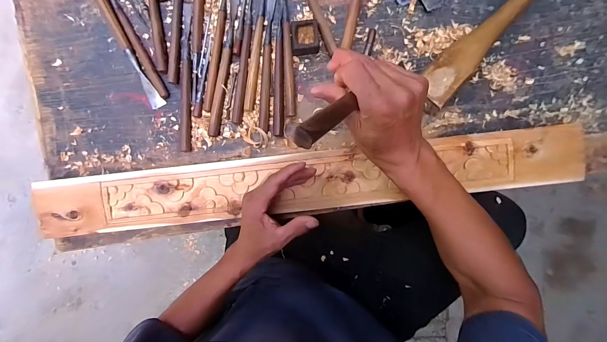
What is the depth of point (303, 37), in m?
0.446
